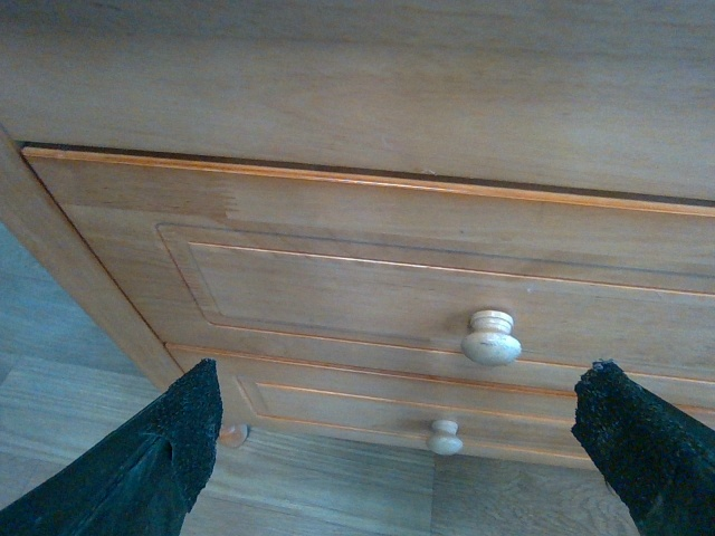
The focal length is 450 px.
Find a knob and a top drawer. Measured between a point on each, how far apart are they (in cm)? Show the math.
Knob: pixel (489, 345), depth: about 18.0 cm
Top drawer: pixel (361, 270), depth: about 18.4 cm
Gap in the image plane: about 6.0 cm
Depth gap = 18.4 - 18.0 = 0.4 cm
Distance = sqrt(gap in the image plane^2 + depth gap^2) = sqrt(6.0^2 + 0.4^2) = 6.0 cm
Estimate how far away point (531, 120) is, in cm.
12.0
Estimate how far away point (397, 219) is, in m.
0.157
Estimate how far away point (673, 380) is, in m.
0.218
